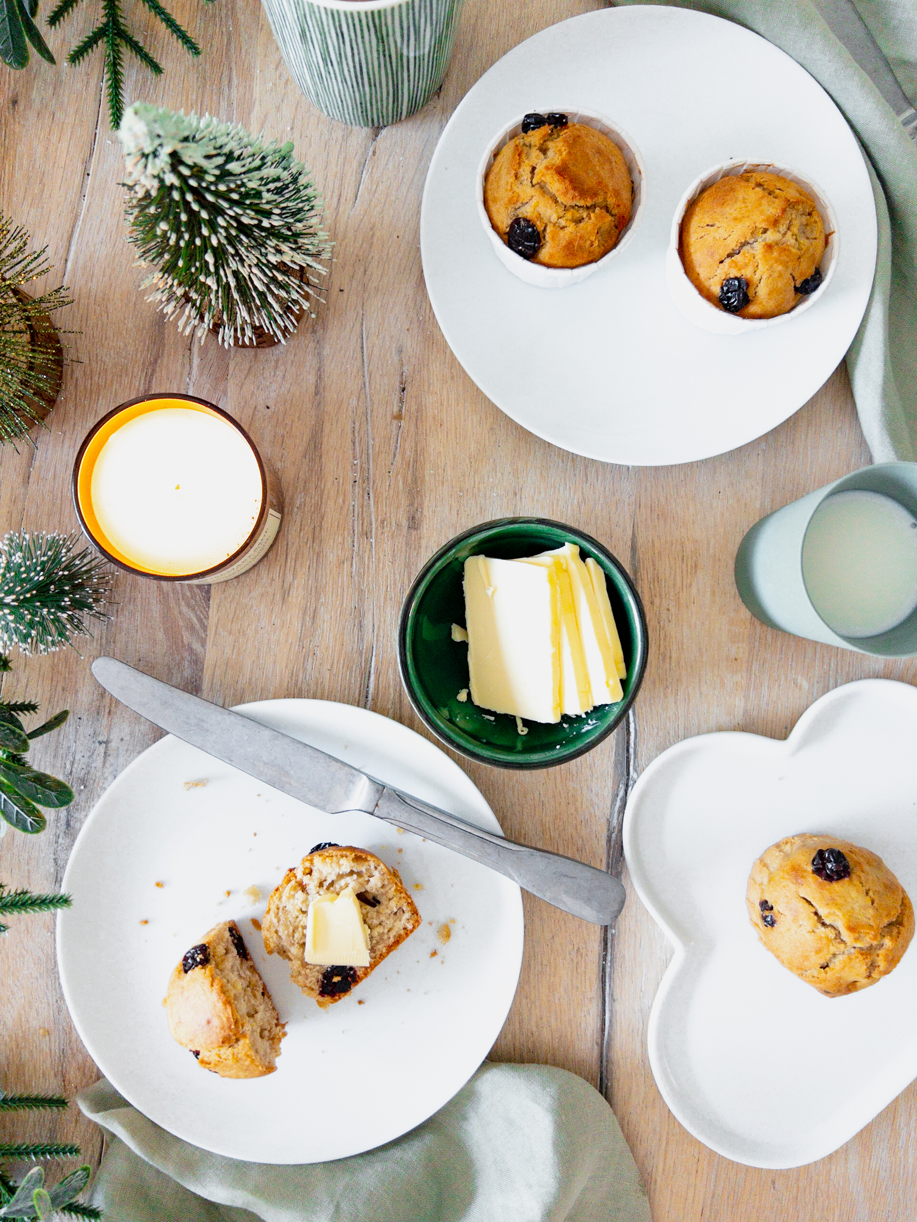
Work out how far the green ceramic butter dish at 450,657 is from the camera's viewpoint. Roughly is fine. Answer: Roughly 43 cm.
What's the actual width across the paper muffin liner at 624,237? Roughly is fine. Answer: Roughly 7 cm.
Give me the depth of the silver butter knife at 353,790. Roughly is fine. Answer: Roughly 42 cm.
